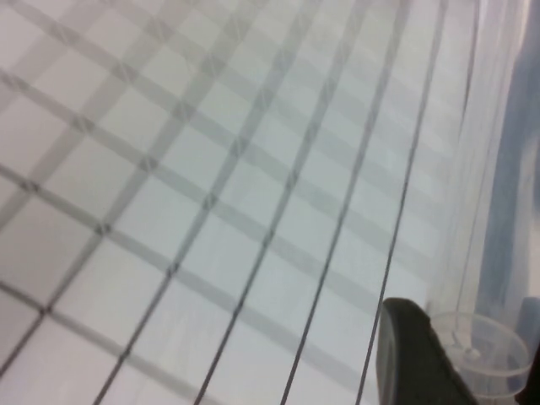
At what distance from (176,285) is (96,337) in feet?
0.15

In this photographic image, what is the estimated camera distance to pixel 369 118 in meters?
0.39

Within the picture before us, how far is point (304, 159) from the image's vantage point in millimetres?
338

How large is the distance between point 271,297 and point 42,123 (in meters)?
0.15

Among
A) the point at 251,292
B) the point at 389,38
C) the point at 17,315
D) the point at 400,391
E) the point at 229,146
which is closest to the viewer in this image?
the point at 400,391

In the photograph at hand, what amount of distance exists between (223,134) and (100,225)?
99 mm

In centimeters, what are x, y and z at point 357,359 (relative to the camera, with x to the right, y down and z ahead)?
(4.7, 8.4, 28.4)

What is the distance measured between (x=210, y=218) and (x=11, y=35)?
14.9 cm

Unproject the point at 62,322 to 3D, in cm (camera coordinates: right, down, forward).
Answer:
(-9.1, 5.1, 22.6)

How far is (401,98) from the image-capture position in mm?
422

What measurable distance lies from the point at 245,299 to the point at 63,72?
0.16 metres

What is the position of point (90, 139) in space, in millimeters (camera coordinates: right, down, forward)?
(-97, -36, 276)

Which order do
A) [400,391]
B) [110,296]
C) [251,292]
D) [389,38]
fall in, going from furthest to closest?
[389,38]
[251,292]
[110,296]
[400,391]

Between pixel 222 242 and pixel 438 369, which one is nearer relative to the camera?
pixel 438 369

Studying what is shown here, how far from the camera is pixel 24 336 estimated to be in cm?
21.7

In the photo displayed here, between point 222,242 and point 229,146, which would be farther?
point 229,146

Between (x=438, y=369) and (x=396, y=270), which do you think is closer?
(x=438, y=369)

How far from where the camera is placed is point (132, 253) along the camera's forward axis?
256mm

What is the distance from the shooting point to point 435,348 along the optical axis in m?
0.09

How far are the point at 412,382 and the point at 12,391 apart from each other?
0.18 meters

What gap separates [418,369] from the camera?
0.08 meters

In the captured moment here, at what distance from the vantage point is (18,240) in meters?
0.23

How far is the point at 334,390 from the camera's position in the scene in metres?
0.27
